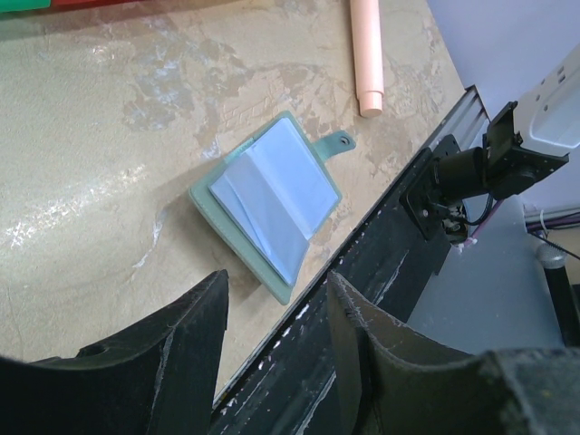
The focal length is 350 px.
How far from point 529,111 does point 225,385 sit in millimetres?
376

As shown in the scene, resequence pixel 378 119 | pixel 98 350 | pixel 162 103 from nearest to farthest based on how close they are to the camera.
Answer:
pixel 98 350, pixel 162 103, pixel 378 119

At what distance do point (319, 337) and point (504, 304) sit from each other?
419 mm

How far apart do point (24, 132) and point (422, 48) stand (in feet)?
1.846

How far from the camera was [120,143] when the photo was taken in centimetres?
22.9

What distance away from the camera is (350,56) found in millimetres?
423

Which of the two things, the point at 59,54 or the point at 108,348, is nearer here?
the point at 108,348

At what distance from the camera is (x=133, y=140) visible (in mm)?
235

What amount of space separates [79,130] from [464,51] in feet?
2.185

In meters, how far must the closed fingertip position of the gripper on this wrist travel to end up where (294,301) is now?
0.159

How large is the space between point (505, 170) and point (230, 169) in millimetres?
316

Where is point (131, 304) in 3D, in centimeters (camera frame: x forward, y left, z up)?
(21.6, 10.1, -5.2)

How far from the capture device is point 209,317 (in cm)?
11.0

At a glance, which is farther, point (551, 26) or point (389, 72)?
point (551, 26)

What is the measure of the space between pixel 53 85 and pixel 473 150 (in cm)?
43.6

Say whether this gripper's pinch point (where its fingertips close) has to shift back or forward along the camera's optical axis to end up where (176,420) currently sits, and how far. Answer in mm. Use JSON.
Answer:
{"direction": "back", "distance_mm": 70}

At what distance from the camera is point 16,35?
0.202 m

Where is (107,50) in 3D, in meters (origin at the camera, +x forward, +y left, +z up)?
(0.234, 0.126, 0.114)

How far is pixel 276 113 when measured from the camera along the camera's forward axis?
1.073 feet

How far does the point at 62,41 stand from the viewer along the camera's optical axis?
21.7cm

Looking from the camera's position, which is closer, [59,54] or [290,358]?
[59,54]

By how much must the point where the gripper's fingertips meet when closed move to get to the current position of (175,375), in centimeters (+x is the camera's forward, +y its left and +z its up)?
(-7.0, 1.9, -1.0)

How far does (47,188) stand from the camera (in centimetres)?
19.8

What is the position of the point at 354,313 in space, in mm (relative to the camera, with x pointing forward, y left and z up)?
(97, -16, -25)

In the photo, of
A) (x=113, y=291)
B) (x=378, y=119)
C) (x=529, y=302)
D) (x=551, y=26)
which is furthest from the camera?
(x=529, y=302)

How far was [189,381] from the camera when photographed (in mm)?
89

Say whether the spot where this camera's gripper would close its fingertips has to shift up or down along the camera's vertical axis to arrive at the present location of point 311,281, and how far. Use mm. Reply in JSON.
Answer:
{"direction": "down", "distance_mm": 30}
